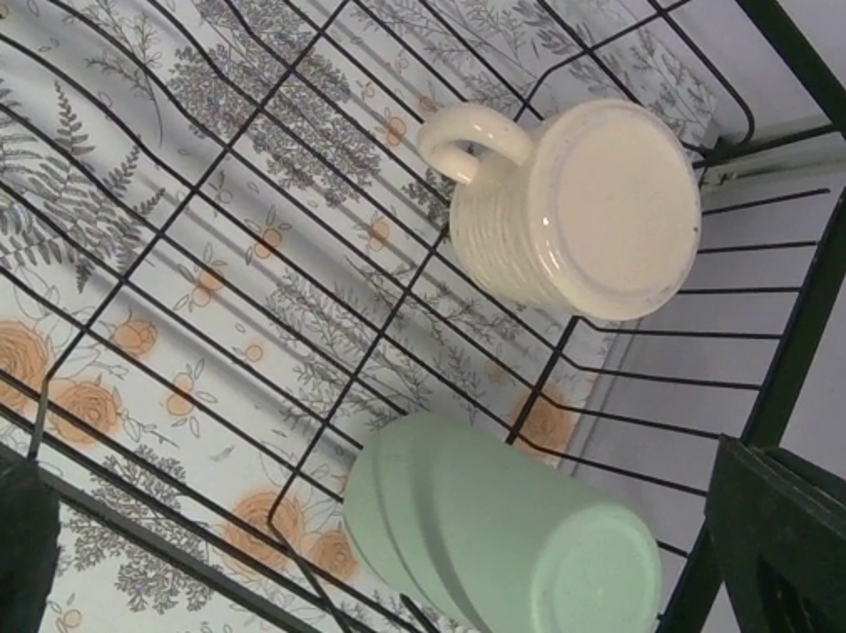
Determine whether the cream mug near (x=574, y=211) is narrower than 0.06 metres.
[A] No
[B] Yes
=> A
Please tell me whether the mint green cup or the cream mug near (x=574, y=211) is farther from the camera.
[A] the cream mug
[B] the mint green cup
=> A
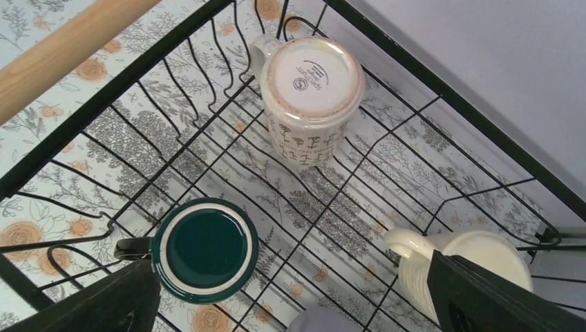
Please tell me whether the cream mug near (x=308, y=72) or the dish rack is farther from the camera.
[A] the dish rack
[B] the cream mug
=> A
